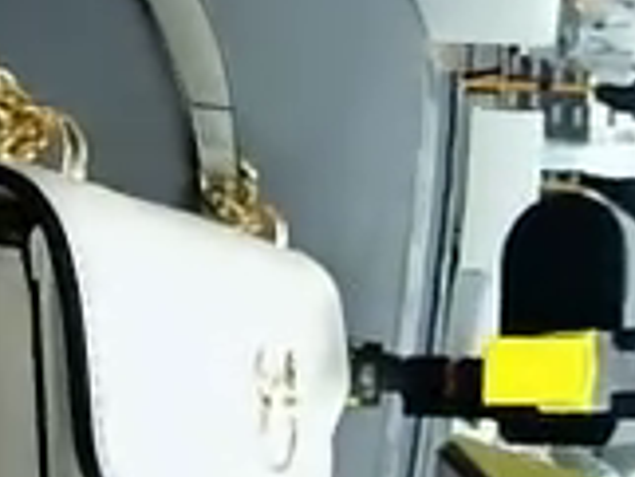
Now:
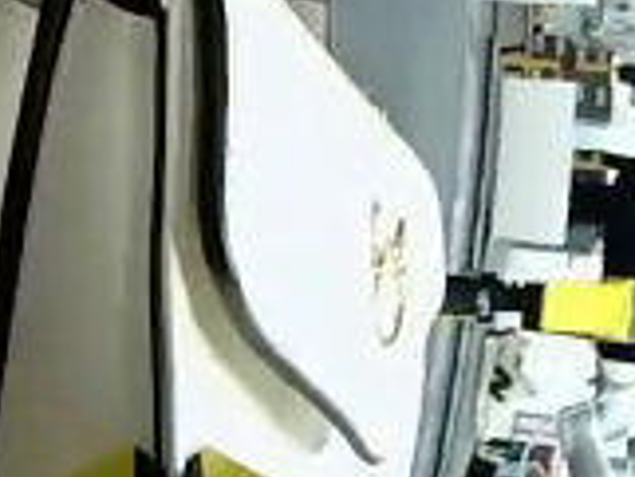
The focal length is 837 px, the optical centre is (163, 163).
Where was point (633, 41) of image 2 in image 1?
[609, 60]
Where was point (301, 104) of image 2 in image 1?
[136, 271]
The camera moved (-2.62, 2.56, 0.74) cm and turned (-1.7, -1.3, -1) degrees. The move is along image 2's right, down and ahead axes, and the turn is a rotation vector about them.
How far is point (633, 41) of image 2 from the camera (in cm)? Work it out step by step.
Same point in image 1: (609, 60)
Lens distortion: too large to triangulate
Depth by eye: about 491.4 cm
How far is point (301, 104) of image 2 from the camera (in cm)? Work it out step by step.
Same point in image 1: (136, 271)
Lens distortion: small
Corrected for the turn = (136, 271) rotated by (1.7, 1.3, 1) degrees = (153, 245)
Parallax in x = 153 - 301 = -148 px
Pixels from centre = 153 - 163 = -10 px
Depth = (focal length * move right - pixels from centre * move ahead) / parallax = (837 * (-2.62) - (-10) * 0.74) / (-148) = (-2192.94 - (-7.4)) / (-148) = -2185.54 / (-148) = 14.8 cm
